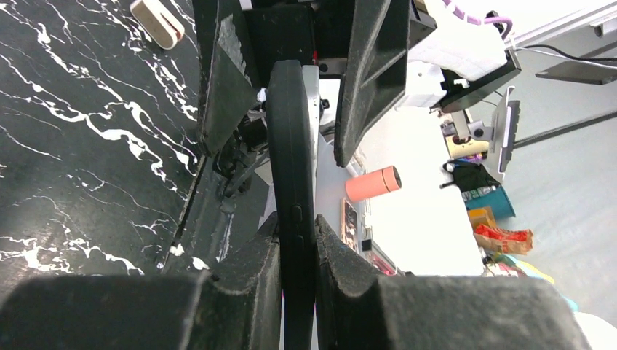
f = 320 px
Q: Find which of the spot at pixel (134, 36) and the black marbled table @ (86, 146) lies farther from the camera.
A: The spot at pixel (134, 36)
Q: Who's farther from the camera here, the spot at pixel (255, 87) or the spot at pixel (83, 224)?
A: The spot at pixel (83, 224)
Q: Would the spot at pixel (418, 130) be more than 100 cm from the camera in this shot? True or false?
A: True
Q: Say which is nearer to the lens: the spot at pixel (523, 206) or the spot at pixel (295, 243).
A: The spot at pixel (295, 243)
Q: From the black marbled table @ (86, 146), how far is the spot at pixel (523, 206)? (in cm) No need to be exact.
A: 288 cm
